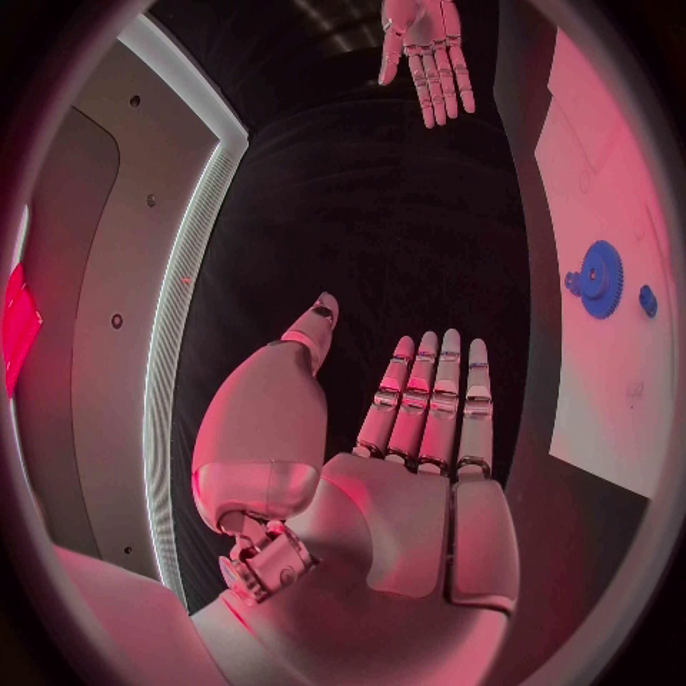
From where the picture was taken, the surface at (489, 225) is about 48 cm away.
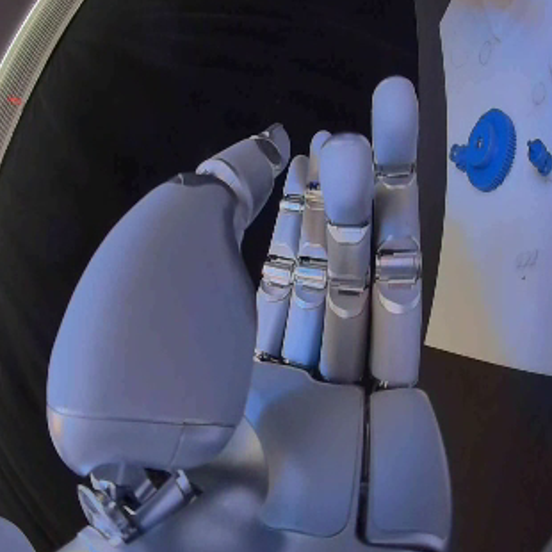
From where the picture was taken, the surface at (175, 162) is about 62 cm away.
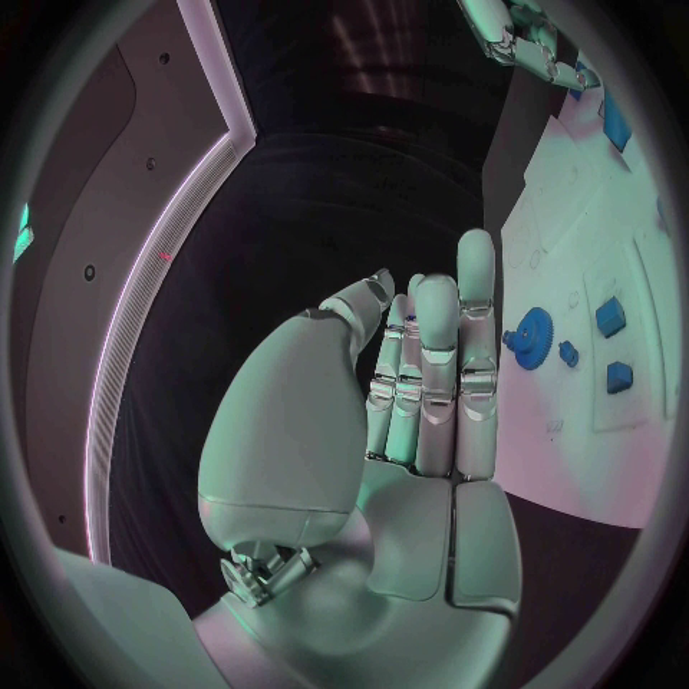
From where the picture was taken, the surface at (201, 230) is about 94 cm away.
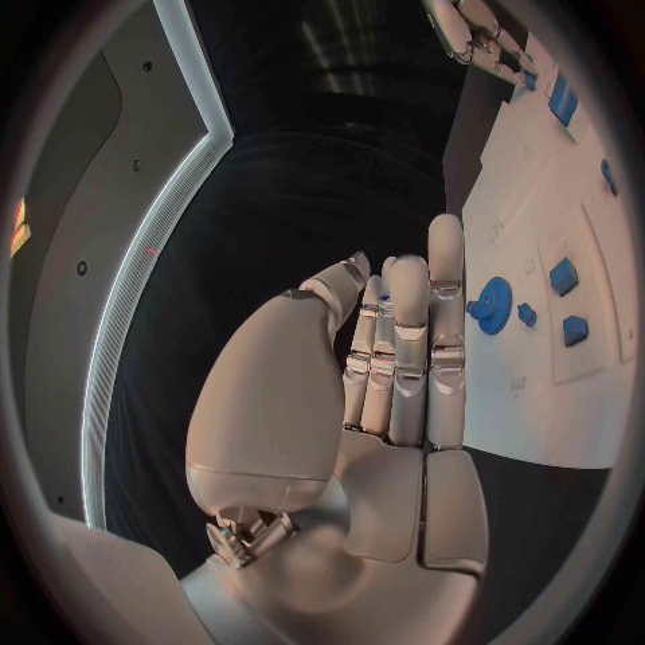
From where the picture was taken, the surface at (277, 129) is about 106 cm away.
